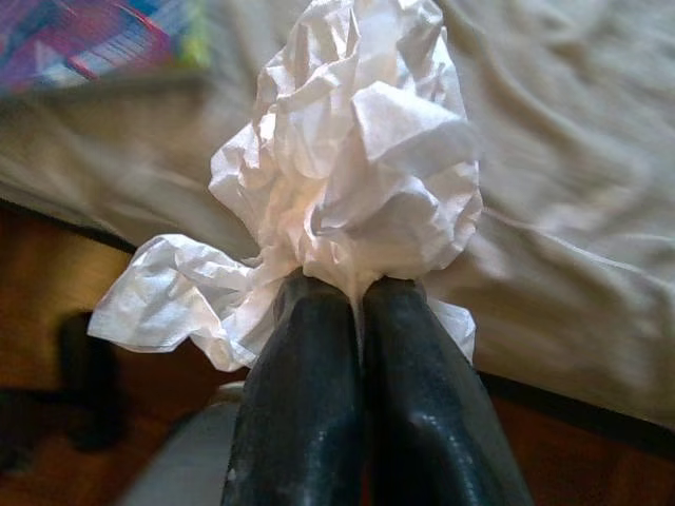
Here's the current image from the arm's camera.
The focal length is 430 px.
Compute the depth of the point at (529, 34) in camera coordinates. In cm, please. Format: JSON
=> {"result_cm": 24.2}
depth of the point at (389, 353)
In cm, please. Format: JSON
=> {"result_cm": 6.2}
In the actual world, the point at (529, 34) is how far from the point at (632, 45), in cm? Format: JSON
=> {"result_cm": 6.4}
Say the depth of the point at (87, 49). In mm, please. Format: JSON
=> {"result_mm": 207}
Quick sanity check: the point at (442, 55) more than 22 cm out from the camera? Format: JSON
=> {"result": false}
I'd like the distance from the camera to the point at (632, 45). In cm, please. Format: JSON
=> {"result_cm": 24.9}
